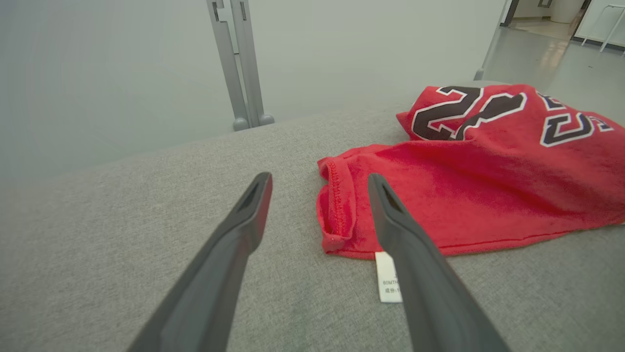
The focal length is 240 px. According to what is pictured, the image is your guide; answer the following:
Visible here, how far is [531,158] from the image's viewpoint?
17.1 cm

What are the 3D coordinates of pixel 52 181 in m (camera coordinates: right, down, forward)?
(-0.298, 0.015, 0.263)

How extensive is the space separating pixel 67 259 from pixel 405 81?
0.88 m

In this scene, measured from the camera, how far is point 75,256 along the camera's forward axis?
0.578 feet

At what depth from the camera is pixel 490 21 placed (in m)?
0.80

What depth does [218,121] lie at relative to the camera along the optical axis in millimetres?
626

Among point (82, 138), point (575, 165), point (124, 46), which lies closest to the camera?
point (575, 165)

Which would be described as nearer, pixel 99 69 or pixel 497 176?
pixel 497 176

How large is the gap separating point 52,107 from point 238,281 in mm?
651

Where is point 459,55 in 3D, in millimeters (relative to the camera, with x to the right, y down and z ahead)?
(524, -398, 832)

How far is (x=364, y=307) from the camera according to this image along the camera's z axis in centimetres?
14.5

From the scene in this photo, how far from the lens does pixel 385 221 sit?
82mm

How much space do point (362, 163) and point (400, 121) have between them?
0.356 feet

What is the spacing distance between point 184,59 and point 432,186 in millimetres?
555

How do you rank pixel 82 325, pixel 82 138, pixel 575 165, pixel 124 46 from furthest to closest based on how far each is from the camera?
pixel 82 138 > pixel 124 46 > pixel 575 165 > pixel 82 325

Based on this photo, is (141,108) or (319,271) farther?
(141,108)

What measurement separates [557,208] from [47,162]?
0.84 m

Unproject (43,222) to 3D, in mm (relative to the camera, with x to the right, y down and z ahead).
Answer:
(-245, 50, 207)

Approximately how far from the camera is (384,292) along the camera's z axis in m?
0.15

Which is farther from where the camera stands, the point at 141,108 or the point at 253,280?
the point at 141,108

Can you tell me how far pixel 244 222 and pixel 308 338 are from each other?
10.0cm

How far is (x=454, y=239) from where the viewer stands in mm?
171

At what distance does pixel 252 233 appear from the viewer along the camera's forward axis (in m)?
0.08
